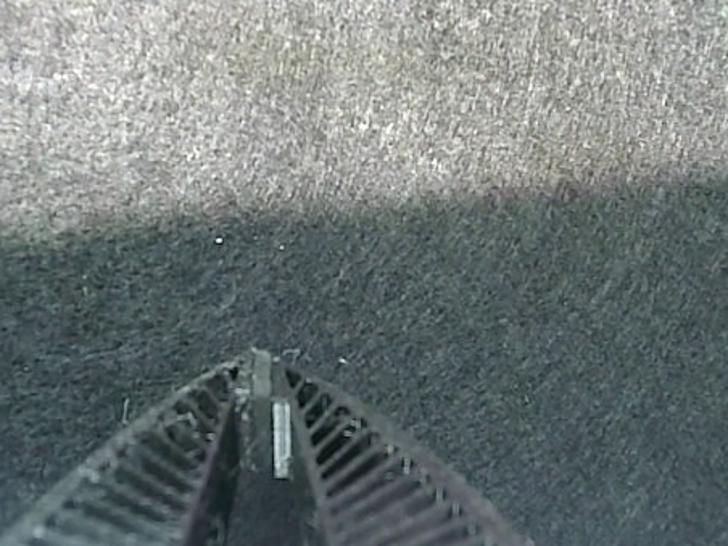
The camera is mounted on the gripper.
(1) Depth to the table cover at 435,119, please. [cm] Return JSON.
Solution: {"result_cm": 15.2}
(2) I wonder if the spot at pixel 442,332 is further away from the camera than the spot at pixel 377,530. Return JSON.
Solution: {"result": true}
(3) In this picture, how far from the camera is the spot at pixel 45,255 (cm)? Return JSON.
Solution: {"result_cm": 13.4}
